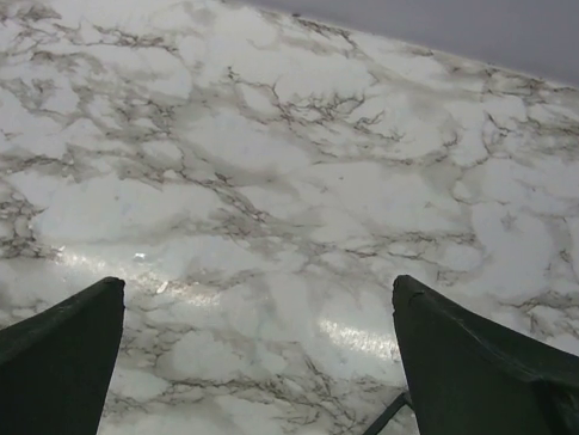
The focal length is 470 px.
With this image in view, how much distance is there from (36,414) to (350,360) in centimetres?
36.8

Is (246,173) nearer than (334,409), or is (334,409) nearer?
(334,409)

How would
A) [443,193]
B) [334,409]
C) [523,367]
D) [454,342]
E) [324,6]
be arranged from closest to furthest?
[523,367]
[454,342]
[334,409]
[443,193]
[324,6]

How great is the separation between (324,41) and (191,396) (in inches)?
15.25

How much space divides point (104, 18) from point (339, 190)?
329 mm

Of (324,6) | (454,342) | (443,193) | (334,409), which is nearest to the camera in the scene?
(454,342)

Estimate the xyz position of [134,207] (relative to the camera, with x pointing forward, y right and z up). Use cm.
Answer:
(46.8, -15.7, 1.0)

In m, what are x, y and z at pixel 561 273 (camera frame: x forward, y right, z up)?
(0.449, 0.259, -0.053)

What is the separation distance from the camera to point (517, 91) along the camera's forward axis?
19.47 inches

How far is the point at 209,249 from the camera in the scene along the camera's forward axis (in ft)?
1.50

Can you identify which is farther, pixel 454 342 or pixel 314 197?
pixel 314 197

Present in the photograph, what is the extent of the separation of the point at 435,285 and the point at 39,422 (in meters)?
0.40

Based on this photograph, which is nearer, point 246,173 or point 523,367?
point 523,367

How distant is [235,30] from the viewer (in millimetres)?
516

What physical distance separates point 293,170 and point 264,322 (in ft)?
0.50

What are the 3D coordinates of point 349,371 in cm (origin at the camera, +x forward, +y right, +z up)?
(42.9, 5.5, -14.1)

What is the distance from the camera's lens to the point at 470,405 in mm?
90

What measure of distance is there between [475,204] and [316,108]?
0.614ft

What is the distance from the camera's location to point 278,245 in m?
0.46

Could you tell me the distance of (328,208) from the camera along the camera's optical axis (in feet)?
1.53

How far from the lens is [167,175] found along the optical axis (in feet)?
1.56

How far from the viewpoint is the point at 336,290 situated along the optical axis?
0.45 m

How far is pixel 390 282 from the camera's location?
448 mm
